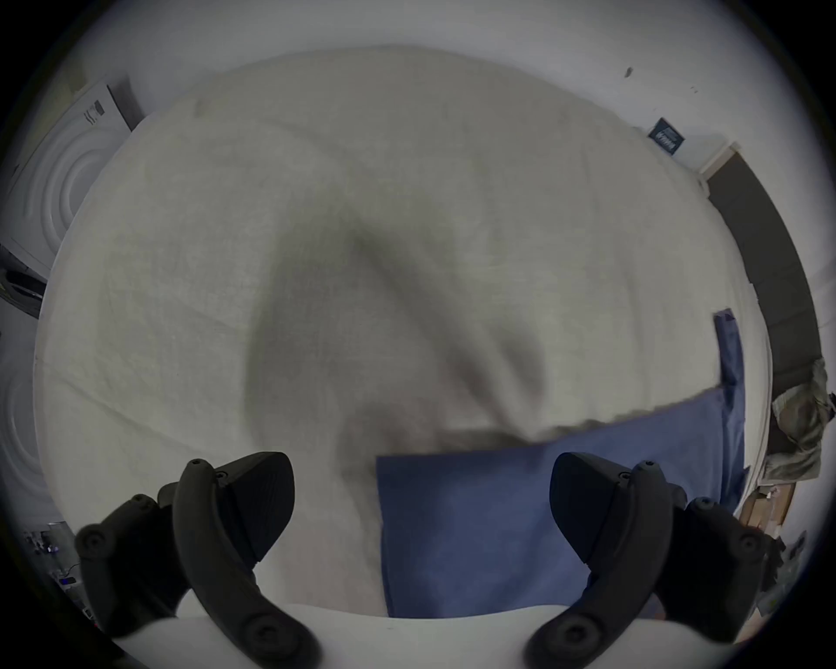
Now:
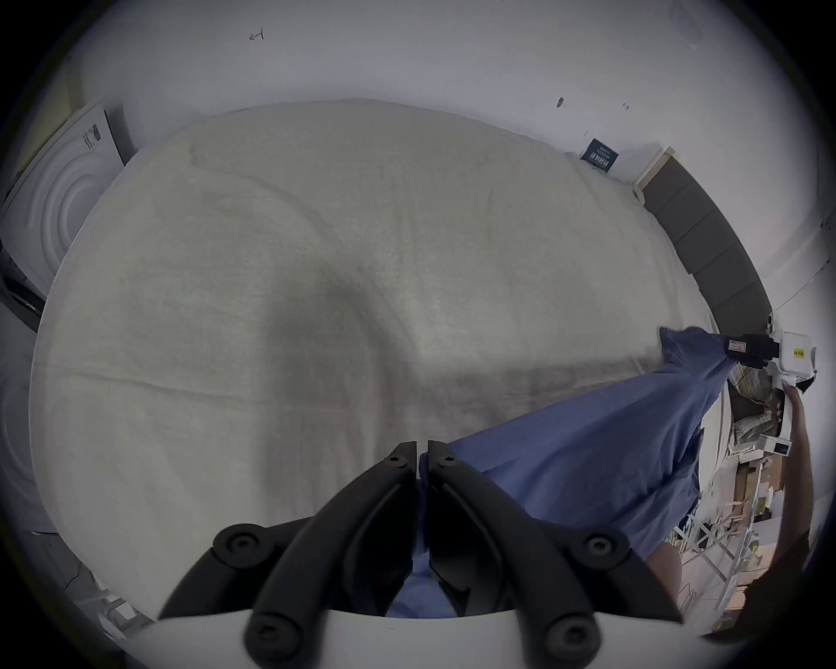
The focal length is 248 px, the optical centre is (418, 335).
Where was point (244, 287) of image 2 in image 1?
[231, 272]
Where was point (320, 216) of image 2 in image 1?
[358, 157]
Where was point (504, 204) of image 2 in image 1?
[602, 174]
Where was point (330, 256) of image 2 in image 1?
[375, 219]
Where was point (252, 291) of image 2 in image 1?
[243, 279]
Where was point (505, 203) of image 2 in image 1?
[602, 172]
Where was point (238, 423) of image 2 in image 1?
hidden
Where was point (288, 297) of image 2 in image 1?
[300, 290]
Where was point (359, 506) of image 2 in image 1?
on the gripper
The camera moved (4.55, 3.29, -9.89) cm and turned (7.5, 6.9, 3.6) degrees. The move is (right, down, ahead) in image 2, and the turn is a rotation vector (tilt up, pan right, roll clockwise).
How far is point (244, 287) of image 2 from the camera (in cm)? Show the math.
In image 1: (231, 272)
Lens distortion: too large to triangulate
Depth by eye ≈ 21.1 cm
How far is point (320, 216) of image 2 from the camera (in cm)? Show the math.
In image 1: (358, 157)
Lens distortion: too large to triangulate
Depth by eye ≈ 26.3 cm
